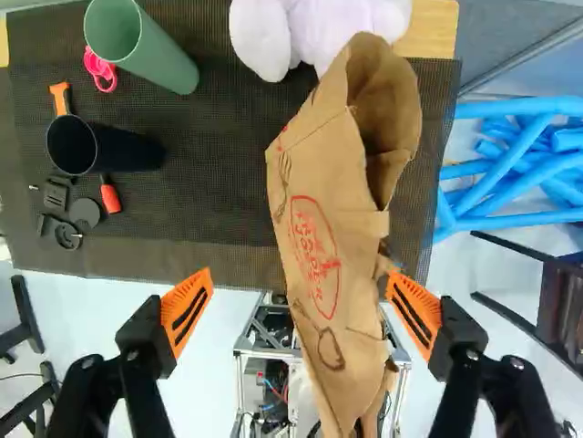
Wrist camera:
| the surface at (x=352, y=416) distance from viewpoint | 20.3 centimeters. |
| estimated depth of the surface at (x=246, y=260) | 51.7 centimeters. |
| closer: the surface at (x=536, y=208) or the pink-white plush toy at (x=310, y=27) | The pink-white plush toy at (x=310, y=27). |
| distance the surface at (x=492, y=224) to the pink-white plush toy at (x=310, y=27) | 104.4 centimeters. |
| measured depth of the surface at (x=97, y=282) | 133.0 centimeters. |
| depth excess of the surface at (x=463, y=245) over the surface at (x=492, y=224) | 19.8 centimeters. |
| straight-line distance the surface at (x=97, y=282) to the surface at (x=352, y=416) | 174.3 centimeters. |
